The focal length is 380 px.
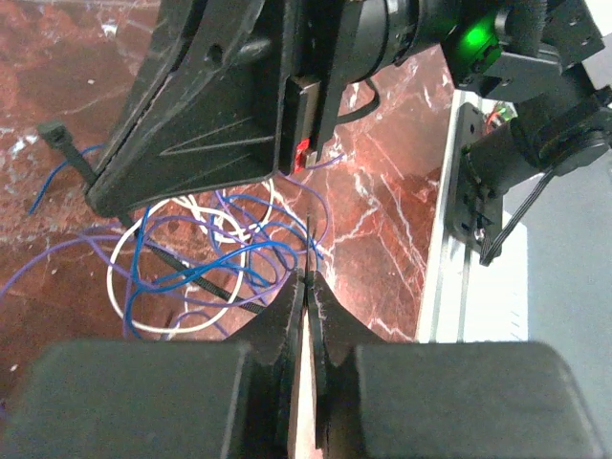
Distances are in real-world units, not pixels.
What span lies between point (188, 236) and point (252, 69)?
13.3 centimetres

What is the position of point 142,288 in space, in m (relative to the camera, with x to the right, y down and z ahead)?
(-0.095, 0.033, 0.215)

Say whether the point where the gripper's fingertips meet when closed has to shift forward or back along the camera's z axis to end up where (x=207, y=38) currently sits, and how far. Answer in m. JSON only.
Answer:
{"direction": "back", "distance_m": 0.027}

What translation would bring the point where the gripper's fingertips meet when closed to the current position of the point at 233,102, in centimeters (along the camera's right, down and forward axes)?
(-2.2, -6.8, -0.4)

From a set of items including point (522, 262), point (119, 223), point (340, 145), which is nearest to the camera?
point (119, 223)

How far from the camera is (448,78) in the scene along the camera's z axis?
475mm

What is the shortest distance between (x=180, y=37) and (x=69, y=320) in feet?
0.50

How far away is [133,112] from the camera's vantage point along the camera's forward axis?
0.456 feet

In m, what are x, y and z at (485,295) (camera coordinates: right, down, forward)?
(0.169, 0.061, 0.353)

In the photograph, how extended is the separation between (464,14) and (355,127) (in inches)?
7.05

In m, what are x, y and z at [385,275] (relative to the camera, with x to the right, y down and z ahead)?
(0.065, 0.037, 0.307)

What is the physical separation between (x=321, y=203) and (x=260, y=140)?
0.485 ft

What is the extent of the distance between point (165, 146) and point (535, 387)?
0.14m

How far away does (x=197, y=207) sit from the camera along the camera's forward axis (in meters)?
0.25

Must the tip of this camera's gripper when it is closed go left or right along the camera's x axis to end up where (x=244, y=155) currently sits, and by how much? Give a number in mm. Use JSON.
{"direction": "left", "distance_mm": 22}

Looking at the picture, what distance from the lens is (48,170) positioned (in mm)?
214

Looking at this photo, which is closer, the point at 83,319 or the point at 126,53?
the point at 83,319

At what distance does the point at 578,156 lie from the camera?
29.8 cm

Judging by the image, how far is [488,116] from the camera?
18.93 inches

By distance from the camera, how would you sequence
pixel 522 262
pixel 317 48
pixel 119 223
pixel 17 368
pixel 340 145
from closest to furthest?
pixel 317 48 < pixel 17 368 < pixel 119 223 < pixel 340 145 < pixel 522 262

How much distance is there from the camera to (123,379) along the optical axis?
3.2 centimetres

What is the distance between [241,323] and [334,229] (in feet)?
0.35

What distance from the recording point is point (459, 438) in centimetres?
2.9

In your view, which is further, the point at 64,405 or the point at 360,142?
the point at 360,142

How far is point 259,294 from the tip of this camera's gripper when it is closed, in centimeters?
10.4

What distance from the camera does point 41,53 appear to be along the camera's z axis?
237mm
